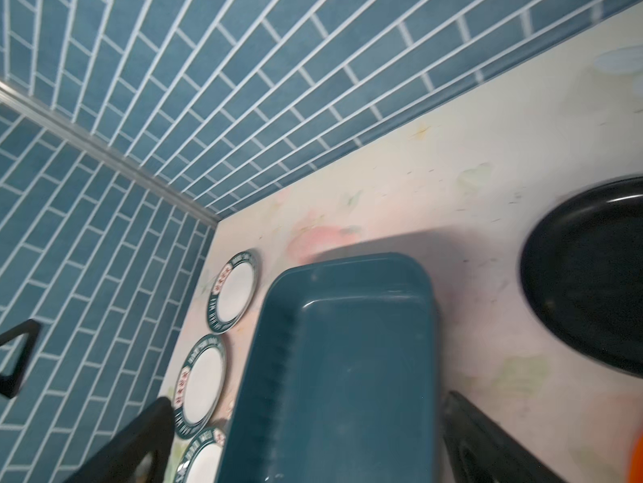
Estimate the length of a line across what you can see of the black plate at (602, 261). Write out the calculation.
Physical size ≈ 14.1 cm
Edges: (602, 185), (602, 361)
Size in the image = 361 − 185 = 176 px
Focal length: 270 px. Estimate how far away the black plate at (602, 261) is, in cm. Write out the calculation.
Depth = focal length × physical size ÷ size in the image = 270 × 14.1 ÷ 176 = 21.6 cm
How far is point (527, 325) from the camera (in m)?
0.247
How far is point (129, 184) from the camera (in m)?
0.771
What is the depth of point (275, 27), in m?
0.413
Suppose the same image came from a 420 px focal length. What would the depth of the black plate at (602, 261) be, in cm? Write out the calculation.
Depth = focal length × physical size ÷ size in the image = 420 × 14.1 ÷ 176 = 33.6 cm
